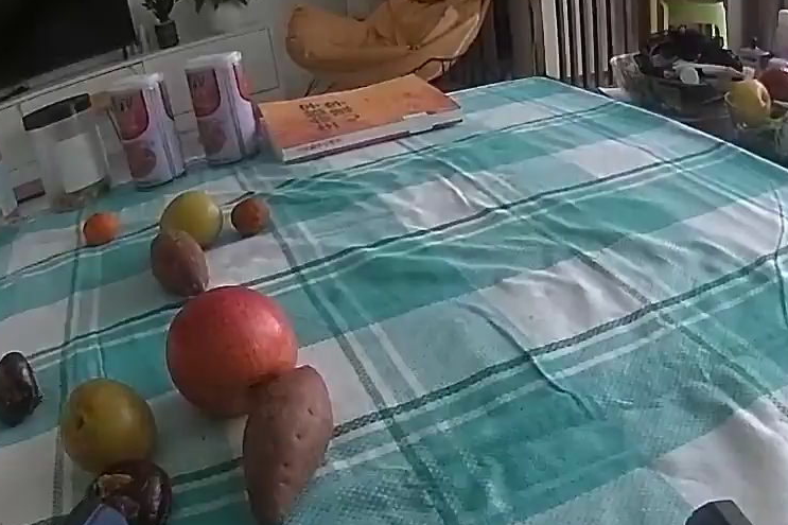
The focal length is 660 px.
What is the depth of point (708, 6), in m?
1.93
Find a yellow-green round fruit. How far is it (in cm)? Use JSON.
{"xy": [106, 422], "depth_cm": 28.8}
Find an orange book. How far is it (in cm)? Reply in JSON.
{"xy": [313, 125], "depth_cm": 69.0}
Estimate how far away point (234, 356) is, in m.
0.31
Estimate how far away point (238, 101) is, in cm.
67.1
